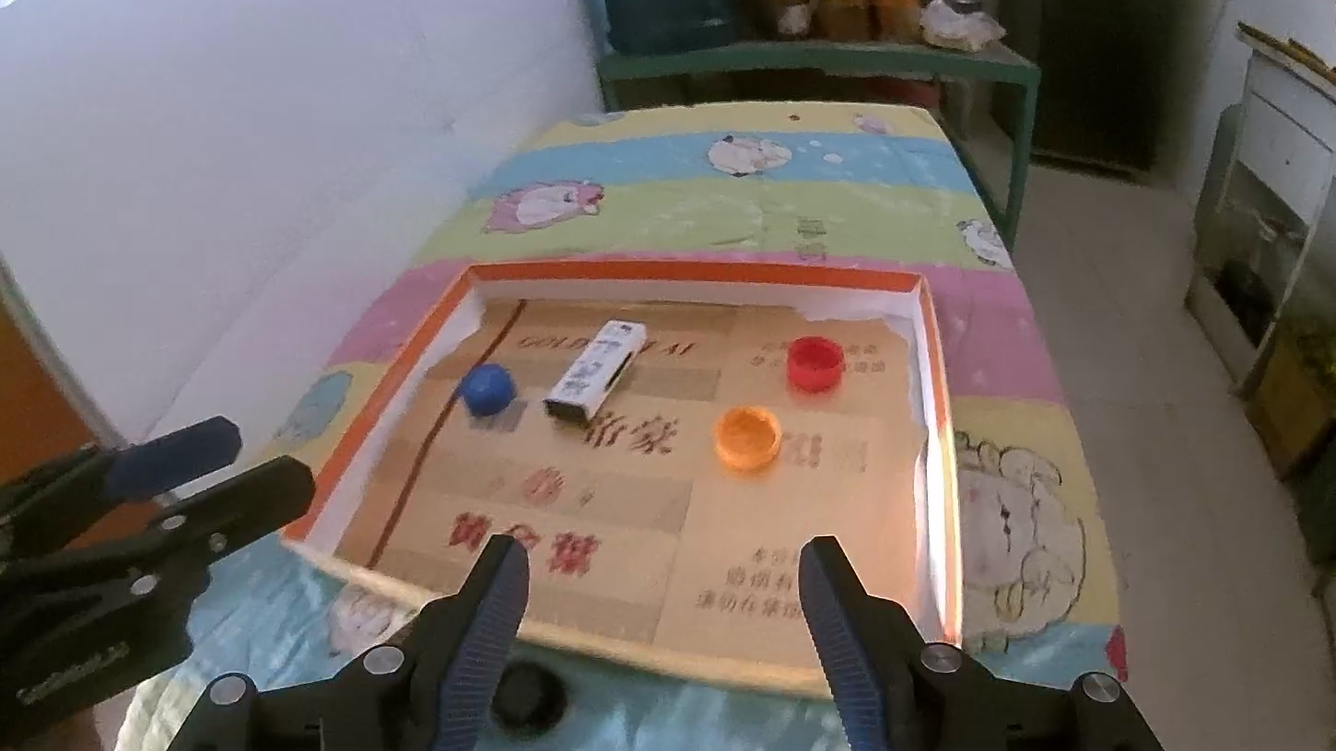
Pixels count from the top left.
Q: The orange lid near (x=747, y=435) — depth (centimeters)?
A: 26.0 cm
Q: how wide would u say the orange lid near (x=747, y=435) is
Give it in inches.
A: 1.2 in
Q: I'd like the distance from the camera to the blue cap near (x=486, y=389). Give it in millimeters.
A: 296 mm
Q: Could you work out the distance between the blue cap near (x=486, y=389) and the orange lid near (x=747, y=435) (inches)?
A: 5.6 in
